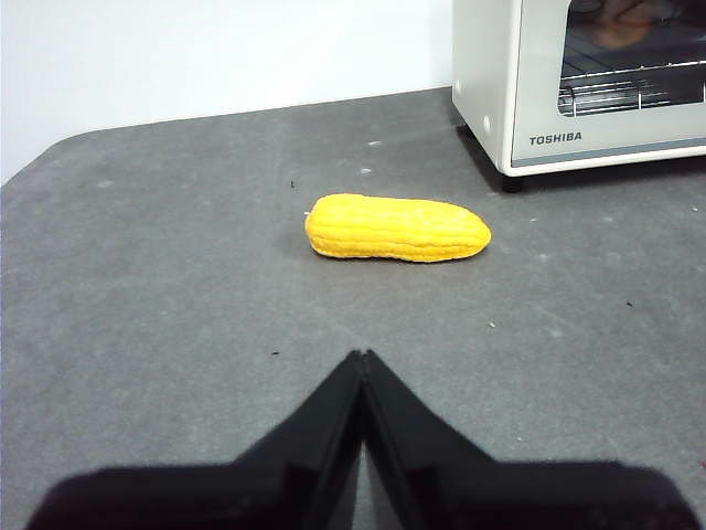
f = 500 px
Q1. From the image, estimate how long the yellow corn cob really is.
A) 0.136m
B) 0.279m
A1. A

Q2. Ignore everything else; how wide is the yellow corn cob?
A) 0.044m
B) 0.079m
A2. A

Q3. Say the depth of the potato.
A) 0.351m
B) 1.321m
C) 0.681m
D) 0.181m
A3. A

